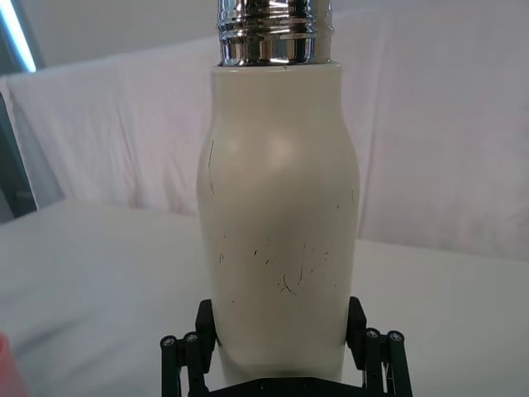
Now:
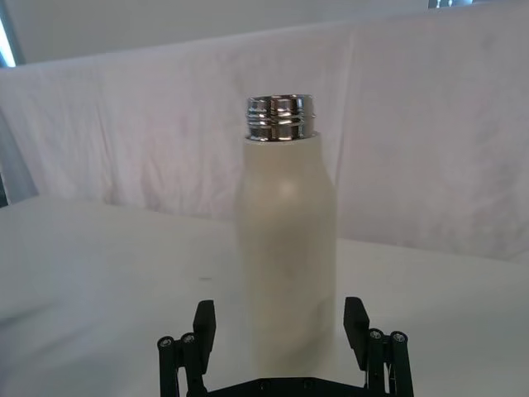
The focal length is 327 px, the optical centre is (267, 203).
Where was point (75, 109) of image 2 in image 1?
[95, 112]
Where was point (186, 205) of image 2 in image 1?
hidden
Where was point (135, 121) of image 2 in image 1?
[154, 124]
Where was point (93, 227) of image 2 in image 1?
[118, 232]
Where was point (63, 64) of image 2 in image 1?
[81, 68]
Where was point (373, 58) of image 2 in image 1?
[406, 49]
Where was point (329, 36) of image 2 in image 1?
[357, 28]
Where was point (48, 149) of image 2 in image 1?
[71, 152]
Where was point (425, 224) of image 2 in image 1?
[463, 226]
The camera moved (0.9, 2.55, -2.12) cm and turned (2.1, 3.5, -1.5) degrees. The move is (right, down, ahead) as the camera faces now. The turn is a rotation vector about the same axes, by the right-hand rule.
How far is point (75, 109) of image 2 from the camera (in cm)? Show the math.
In image 1: (95, 112)
Lens distortion: small
Without the rotation = (95, 112) rotated by (-2.1, -3.5, 1.5) degrees = (73, 117)
Disparity in y = 117 - 109 = 8 px, too small to triangulate
Depth by eye ~ 74.1 cm
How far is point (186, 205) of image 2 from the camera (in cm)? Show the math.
In image 1: hidden, so can't triangulate
Depth by eye ~ 69.7 cm
